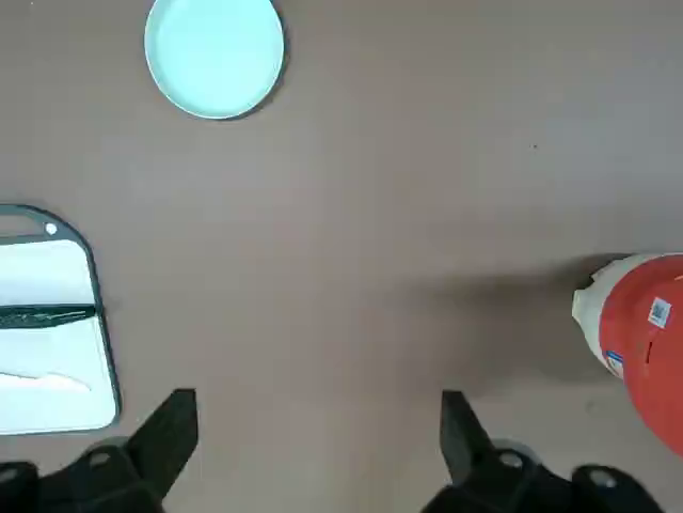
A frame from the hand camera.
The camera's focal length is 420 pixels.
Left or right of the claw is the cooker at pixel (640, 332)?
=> Right
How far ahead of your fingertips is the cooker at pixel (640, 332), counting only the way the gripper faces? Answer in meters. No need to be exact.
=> Roughly 0.29 meters
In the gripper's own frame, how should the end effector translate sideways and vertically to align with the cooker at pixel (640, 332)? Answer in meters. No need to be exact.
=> Right: 0.32 meters and down: 0.06 meters
